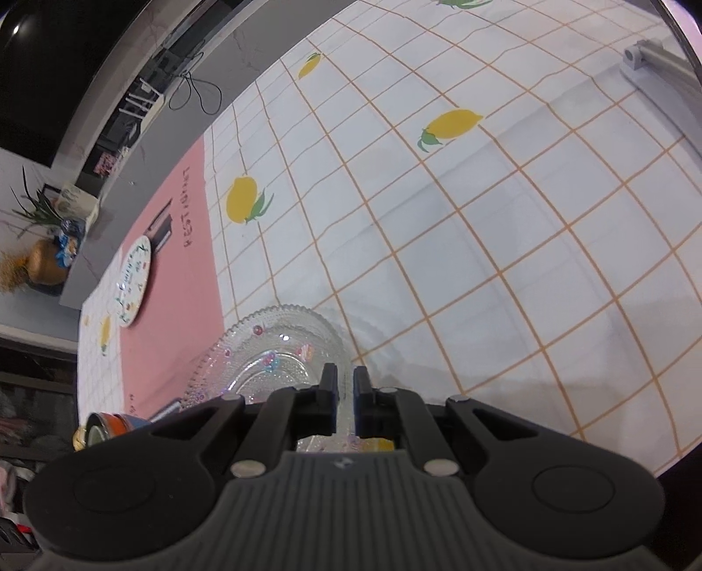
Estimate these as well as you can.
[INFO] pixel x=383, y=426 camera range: 3.6 inches.
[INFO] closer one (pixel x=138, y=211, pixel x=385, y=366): Pixel x=385, y=366.
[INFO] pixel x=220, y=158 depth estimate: 14.8 inches.
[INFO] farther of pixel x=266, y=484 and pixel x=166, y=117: Pixel x=166, y=117.
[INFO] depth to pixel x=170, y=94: 42.4 inches.
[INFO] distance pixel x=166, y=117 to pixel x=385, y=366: 59.1 inches.
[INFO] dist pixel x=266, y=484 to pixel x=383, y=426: 2.0 inches.
